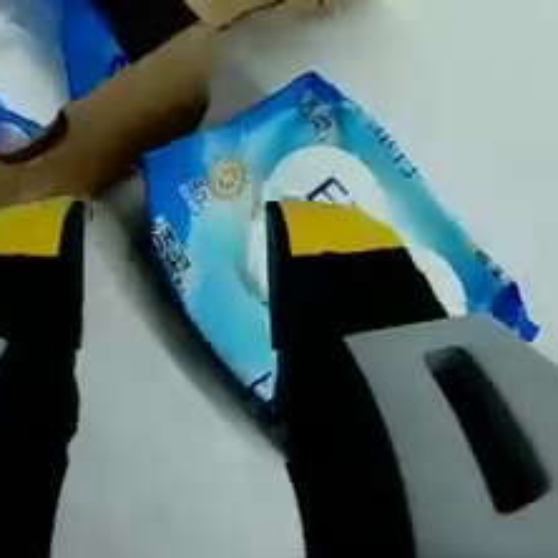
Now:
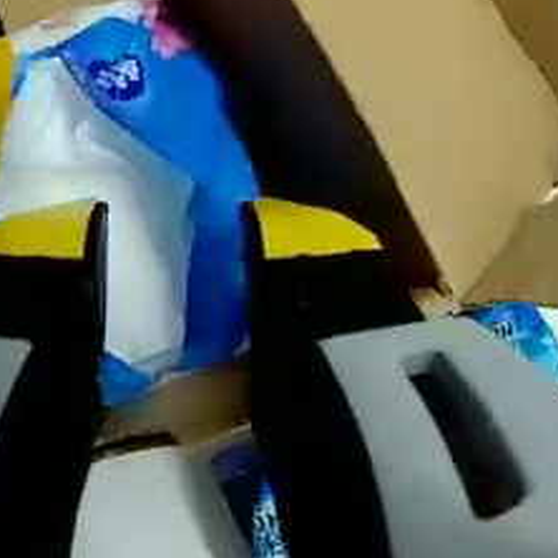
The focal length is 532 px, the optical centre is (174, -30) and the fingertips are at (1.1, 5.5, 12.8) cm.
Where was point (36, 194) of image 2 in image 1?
out of view
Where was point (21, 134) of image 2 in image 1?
out of view
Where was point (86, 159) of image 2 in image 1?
[5, 36]
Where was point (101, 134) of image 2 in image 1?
[12, 18]
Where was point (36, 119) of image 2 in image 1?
out of view
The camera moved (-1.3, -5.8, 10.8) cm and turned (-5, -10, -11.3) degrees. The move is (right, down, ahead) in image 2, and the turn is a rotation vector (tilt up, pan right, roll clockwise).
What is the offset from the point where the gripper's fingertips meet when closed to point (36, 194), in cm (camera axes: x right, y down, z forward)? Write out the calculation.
Match in image 1: out of view, so can't triangulate
Depth ≈ 13.5 cm
Right of the camera ≈ -3.8 cm
Down from the camera ≈ 6.3 cm
Offset = (right, down, depth) - fingertips = (-3.8, 6.3, 13.5) - (1.1, 5.5, 12.8) = (-4.9, 0.8, 0.7) cm
Between the fingers? maybe
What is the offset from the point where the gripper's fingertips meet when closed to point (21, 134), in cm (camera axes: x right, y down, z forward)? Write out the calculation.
Match in image 1: out of view, so can't triangulate
Depth ≈ 14.4 cm
Right of the camera ≈ -4.4 cm
Down from the camera ≈ 4.8 cm
Offset = (right, down, depth) - fingertips = (-4.4, 4.8, 14.4) - (1.1, 5.5, 12.8) = (-5.5, -0.7, 1.6) cm
Between the fingers? no
